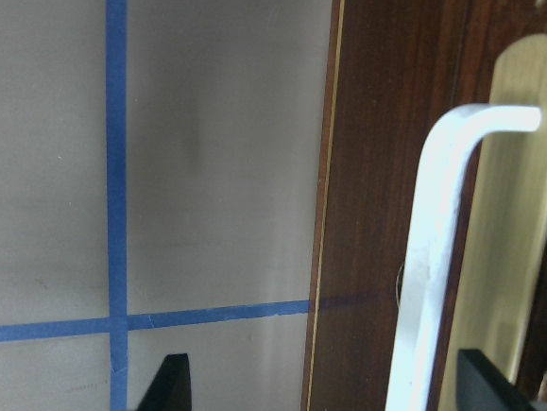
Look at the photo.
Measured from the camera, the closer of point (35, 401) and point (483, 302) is point (483, 302).
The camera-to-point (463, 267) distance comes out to 16.5 centimetres.
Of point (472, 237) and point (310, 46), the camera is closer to point (472, 237).
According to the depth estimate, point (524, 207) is 14.1 centimetres from the camera.
